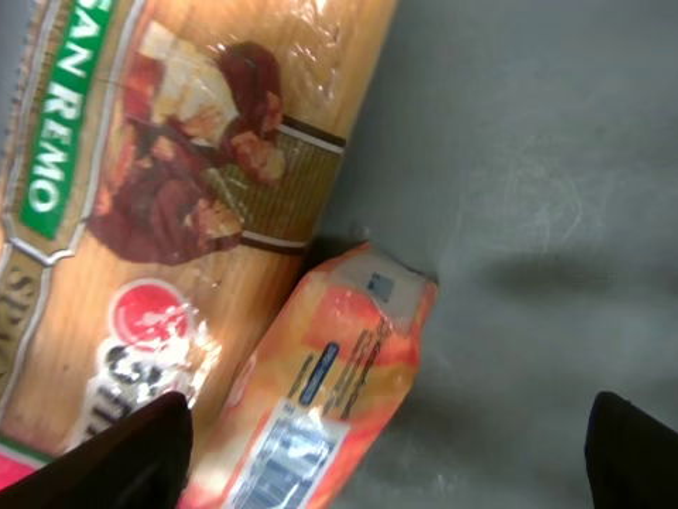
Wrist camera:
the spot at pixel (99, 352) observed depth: 12.5 centimeters
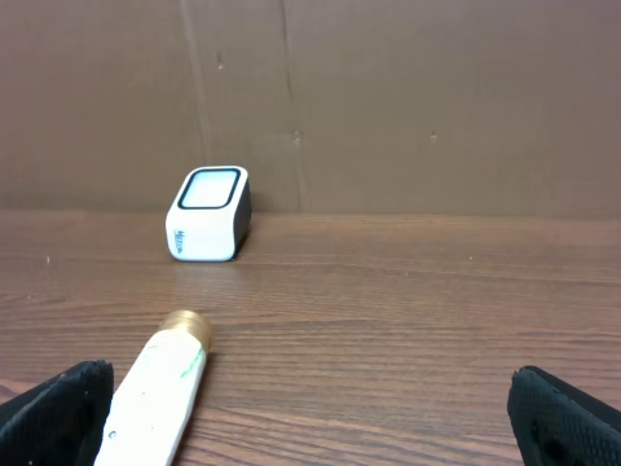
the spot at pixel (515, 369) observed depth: 34.0 centimeters
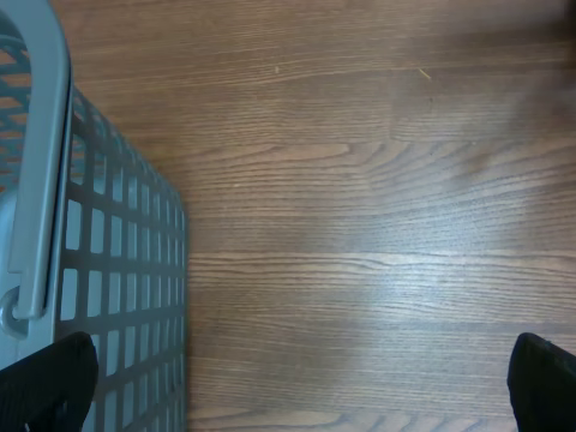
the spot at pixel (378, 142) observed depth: 43.8 centimeters
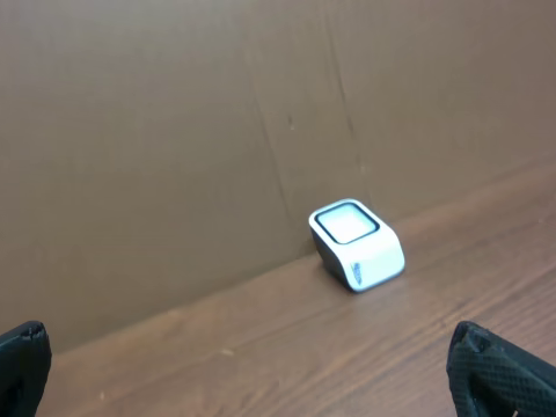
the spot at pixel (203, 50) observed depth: 56.7 centimeters
